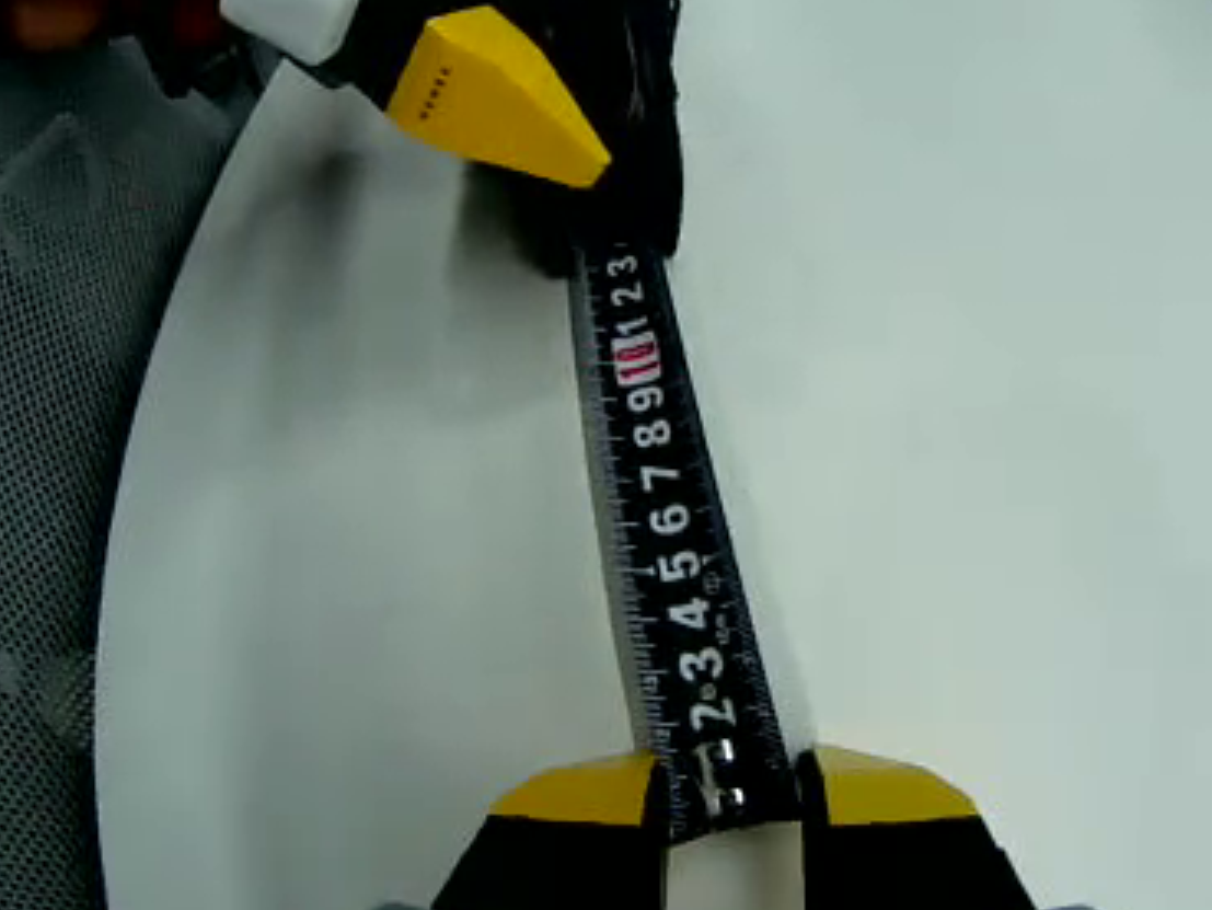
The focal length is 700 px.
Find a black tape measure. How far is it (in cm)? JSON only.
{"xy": [681, 619], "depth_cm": 12.5}
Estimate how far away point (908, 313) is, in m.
0.176
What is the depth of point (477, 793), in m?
0.123
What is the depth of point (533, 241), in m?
0.193
